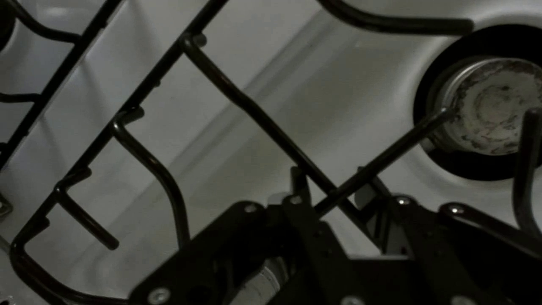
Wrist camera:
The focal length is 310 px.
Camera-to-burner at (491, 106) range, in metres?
0.191
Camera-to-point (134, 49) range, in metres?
0.206
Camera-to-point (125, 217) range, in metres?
0.245
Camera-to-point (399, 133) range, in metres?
0.216
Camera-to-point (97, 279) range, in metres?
0.273
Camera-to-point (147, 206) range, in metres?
0.246
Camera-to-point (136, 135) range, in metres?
0.223
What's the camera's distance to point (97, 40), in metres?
0.211
